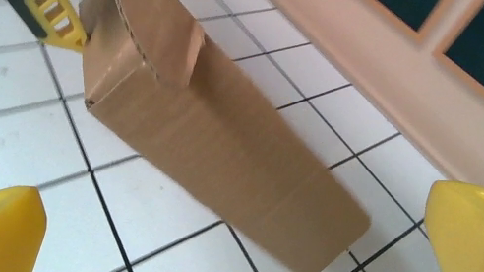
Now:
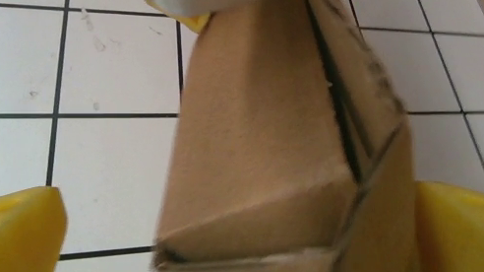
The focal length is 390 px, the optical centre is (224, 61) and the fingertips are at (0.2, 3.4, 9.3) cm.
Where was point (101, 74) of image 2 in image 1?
[7, 161]
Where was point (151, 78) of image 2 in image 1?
[53, 151]
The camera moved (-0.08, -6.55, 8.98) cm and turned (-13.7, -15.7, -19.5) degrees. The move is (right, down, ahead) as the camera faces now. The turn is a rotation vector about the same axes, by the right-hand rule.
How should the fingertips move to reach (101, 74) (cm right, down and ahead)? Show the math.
In image 1: (7, 161)
Lens distortion: small
Without the rotation = (7, 161) rotated by (13.7, 15.7, 19.5) degrees = (128, 10)
Disparity in y = 10 - 74 = -64 px
Pixels from centre = 10 - 61 = -51 px
Depth = (focal length * move down - pixels from centre * move ahead) / disparity = (390 * (-6.55) - (-51) * 8.98) / (-64) = (-2554.5 - (-457.98)) / (-64) = -2096.52 / (-64) = 32.8 cm
Right of the camera = (x - centre x) * depth / focal length = (101 - 224) * 32.8 / 390 = -10.3 cm
Down from the camera = (y - centre y) * depth / focal length = (74 - 61) * 32.8 / 390 = 1.1 cm
Offset = (right, down, depth) - fingertips = (-10.3, 1.1, 32.8) - (0.2, 3.4, 9.3) = (-10.5, -2.3, 23.5) cm
Between the fingers? no
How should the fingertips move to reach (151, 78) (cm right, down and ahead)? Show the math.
In image 1: (53, 151)
Lens distortion: small
Without the rotation = (53, 151) rotated by (13.7, 15.7, 19.5) degrees = (166, 15)
Disparity in y = 15 - 78 = -63 px
Pixels from centre = 15 - 61 = -46 px
Depth = (focal length * move down - pixels from centre * move ahead) / disparity = (390 * (-6.55) - (-46) * 8.98) / (-63) = (-2554.5 - (-413.08)) / (-63) = -2141.42 / (-63) = 34.0 cm
Right of the camera = (x - centre x) * depth / focal length = (151 - 224) * 34.0 / 390 = -6.4 cm
Down from the camera = (y - centre y) * depth / focal length = (78 - 61) * 34.0 / 390 = 1.5 cm
Offset = (right, down, depth) - fingertips = (-6.4, 1.5, 34.0) - (0.2, 3.4, 9.3) = (-6.6, -1.9, 24.7) cm
Between the fingers? no
